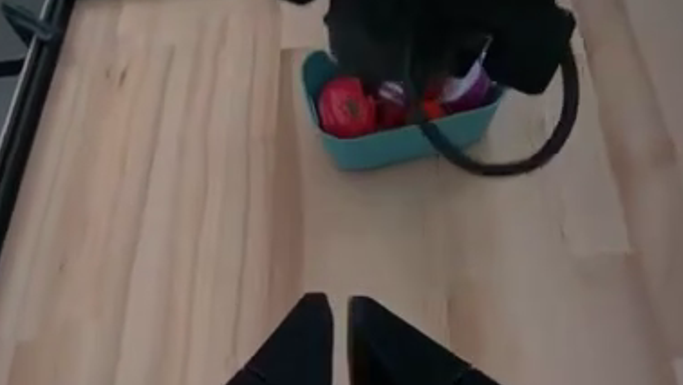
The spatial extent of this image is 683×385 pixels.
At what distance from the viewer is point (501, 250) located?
458 millimetres

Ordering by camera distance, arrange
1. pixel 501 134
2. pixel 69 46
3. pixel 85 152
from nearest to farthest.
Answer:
pixel 501 134 < pixel 85 152 < pixel 69 46

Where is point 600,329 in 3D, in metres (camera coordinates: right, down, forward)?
(0.179, 0.096, 0.420)

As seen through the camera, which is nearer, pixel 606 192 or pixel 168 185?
pixel 606 192

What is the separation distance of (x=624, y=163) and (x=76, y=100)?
1.678ft

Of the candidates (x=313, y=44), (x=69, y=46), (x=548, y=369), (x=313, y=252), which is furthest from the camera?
(x=69, y=46)

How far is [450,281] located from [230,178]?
209mm

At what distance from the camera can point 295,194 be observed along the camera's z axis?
19.77 inches

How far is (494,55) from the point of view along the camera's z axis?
343 millimetres

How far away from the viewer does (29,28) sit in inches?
24.11

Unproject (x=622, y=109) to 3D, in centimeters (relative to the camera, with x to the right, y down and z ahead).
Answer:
(23.3, -6.9, 51.6)

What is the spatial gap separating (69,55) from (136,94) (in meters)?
0.112

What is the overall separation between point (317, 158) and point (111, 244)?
0.196 meters

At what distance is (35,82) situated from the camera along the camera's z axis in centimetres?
59.1

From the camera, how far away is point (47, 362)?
0.439 metres

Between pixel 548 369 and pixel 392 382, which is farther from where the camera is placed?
pixel 548 369

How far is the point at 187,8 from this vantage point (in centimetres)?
64.0

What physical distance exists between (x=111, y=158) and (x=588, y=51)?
17.68 inches

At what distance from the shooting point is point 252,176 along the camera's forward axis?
51.6cm

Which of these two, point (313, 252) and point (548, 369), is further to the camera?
point (313, 252)

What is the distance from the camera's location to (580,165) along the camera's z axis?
491 millimetres

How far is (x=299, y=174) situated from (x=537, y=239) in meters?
0.200

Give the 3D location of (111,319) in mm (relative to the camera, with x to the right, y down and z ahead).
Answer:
(-188, 103, 455)
